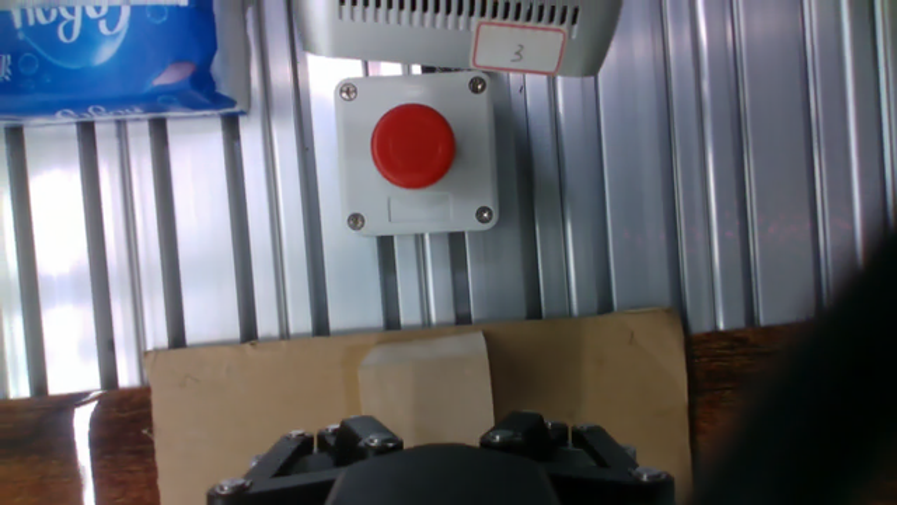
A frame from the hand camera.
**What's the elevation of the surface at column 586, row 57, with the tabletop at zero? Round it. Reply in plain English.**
Its height is 0.18 m.

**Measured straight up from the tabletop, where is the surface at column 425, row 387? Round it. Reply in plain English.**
It's 0.06 m up.

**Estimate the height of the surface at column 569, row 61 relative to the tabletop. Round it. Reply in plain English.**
Its height is 0.18 m.

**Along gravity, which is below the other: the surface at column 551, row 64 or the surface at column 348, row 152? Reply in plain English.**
It's the surface at column 348, row 152.

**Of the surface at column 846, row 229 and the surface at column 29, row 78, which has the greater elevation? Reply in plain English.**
The surface at column 29, row 78 is higher.

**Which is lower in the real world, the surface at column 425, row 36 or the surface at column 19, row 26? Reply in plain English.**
It's the surface at column 19, row 26.

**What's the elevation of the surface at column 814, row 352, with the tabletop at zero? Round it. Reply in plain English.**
Its height is 0.00 m.

